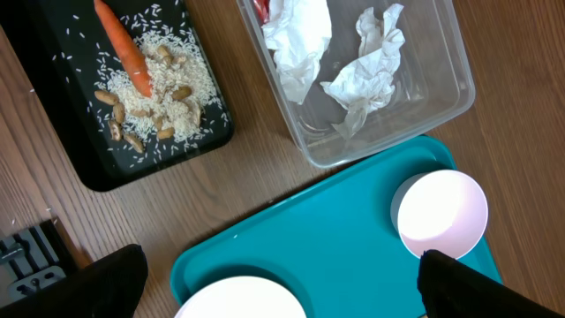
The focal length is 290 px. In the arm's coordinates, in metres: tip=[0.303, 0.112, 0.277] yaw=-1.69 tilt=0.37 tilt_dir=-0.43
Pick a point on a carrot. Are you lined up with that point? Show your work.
Carrot: at (128, 52)
Spot straight below the gripper: (257, 162)
Error right in the image: about -0.146 m
Error up in the image: about 0.129 m
Image right, in the arm's axes = (cos(yaw), sin(yaw)) = (cos(-1.69), sin(-1.69)) = (-0.119, -0.993)
Image up, in the arm's axes = (-sin(yaw), cos(yaw)) = (0.993, -0.119)
Move = error right * image right + error up * image up = -0.146 * (-0.119, -0.993) + 0.129 * (0.993, -0.119) = (0.145, 0.130) m
Goal = tip + move = (0.303, 0.112) + (0.145, 0.130) = (0.448, 0.242) m
Length of the move = sqrt(0.145^2 + 0.130^2) = 0.195 m
Lined up (within 0.02 m)? 0.195 >= 0.02, so no
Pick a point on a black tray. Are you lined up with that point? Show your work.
Black tray: at (36, 20)
Spot straight below the gripper: (257, 162)
Error right in the image: about -0.256 m
Error up in the image: about 0.166 m
Image right, in the arm's axes = (cos(yaw), sin(yaw)) = (cos(-1.69), sin(-1.69)) = (-0.119, -0.993)
Image up, in the arm's axes = (-sin(yaw), cos(yaw)) = (0.993, -0.119)
Move = error right * image right + error up * image up = -0.256 * (-0.119, -0.993) + 0.166 * (0.993, -0.119) = (0.195, 0.234) m
Goal = tip + move = (0.303, 0.112) + (0.195, 0.234) = (0.498, 0.346) m
Length of the move = sqrt(0.195^2 + 0.234^2) = 0.305 m
Lined up (within 0.02 m)? 0.305 >= 0.02, so no
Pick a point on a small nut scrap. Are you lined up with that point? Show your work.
Small nut scrap: at (107, 97)
Spot straight below the gripper: (257, 162)
Error right in the image: about -0.181 m
Error up in the image: about 0.079 m
Image right, in the arm's axes = (cos(yaw), sin(yaw)) = (cos(-1.69), sin(-1.69)) = (-0.119, -0.993)
Image up, in the arm's axes = (-sin(yaw), cos(yaw)) = (0.993, -0.119)
Move = error right * image right + error up * image up = -0.181 * (-0.119, -0.993) + 0.079 * (0.993, -0.119) = (0.100, 0.170) m
Goal = tip + move = (0.303, 0.112) + (0.100, 0.170) = (0.403, 0.282) m
Length of the move = sqrt(0.100^2 + 0.170^2) = 0.197 m
Lined up (within 0.02 m)? 0.197 >= 0.02, so no
